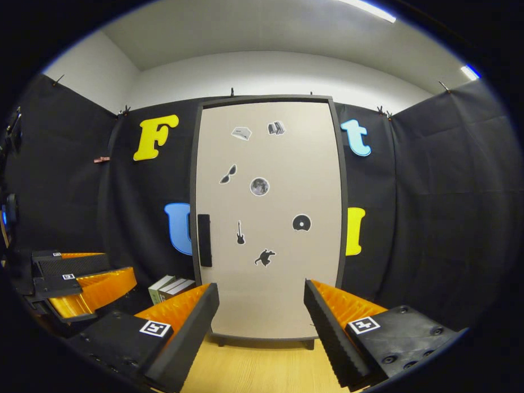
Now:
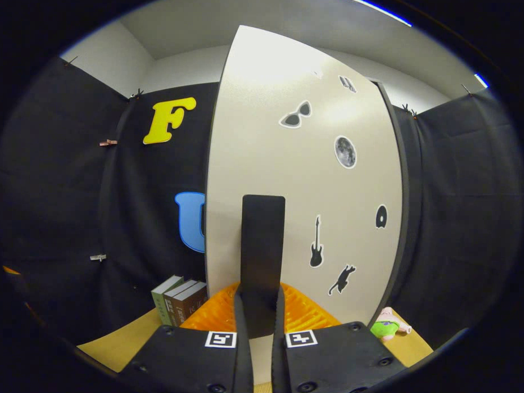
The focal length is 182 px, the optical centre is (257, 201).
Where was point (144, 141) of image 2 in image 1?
[134, 157]
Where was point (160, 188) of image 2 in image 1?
[151, 199]
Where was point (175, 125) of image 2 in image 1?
[160, 142]
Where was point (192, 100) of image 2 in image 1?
[174, 118]
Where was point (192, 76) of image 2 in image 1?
[176, 91]
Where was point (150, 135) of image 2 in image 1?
[139, 152]
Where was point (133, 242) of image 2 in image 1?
[130, 246]
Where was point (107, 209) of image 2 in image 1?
[105, 218]
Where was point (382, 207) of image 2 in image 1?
[308, 217]
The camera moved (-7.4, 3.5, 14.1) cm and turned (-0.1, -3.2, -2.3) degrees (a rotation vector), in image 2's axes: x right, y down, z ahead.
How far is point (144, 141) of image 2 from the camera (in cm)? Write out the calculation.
Match in image 1: (134, 157)
Lens distortion: too large to triangulate
Estimated depth ≈ 75.5 cm
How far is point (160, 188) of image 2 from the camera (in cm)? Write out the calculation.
Match in image 1: (151, 199)
Lens distortion: too large to triangulate
Estimated depth ≈ 75.0 cm
